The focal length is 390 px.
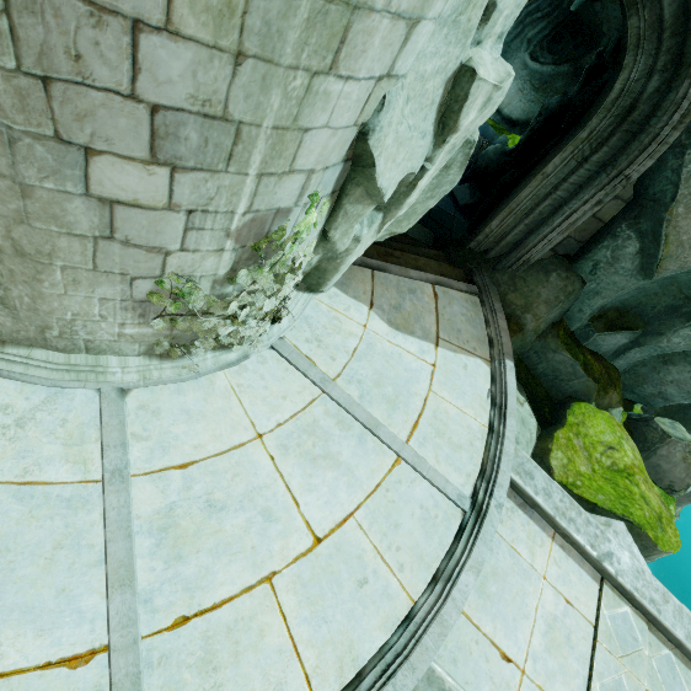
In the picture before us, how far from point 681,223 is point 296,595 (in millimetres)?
8006

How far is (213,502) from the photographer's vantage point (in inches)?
170

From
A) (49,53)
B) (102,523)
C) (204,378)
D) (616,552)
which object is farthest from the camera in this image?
(616,552)

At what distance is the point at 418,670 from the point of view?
4.19 meters

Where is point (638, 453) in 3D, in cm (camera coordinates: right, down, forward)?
(666, 244, 881)

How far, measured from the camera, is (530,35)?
13546 millimetres

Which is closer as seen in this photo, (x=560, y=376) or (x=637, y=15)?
(x=637, y=15)

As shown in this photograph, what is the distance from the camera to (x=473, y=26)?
3.42m

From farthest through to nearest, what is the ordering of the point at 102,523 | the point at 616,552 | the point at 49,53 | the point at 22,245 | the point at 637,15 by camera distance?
the point at 616,552 → the point at 637,15 → the point at 102,523 → the point at 22,245 → the point at 49,53

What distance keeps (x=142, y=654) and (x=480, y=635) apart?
12.9ft

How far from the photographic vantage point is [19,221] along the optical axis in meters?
2.78

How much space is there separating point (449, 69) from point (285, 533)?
16.4 feet

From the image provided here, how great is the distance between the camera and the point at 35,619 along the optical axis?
330 cm

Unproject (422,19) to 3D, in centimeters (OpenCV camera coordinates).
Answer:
(53, -225, 272)

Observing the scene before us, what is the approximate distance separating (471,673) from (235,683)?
2.86 m

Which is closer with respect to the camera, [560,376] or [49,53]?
[49,53]

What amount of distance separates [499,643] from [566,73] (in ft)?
55.1

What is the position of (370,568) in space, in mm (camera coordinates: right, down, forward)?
(306, 2676, 4693)

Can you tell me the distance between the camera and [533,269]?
838 centimetres

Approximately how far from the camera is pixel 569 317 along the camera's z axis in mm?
8759

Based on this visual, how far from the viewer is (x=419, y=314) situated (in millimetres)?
7431

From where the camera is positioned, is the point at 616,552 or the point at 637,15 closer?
the point at 637,15

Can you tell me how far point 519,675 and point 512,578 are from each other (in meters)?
1.08
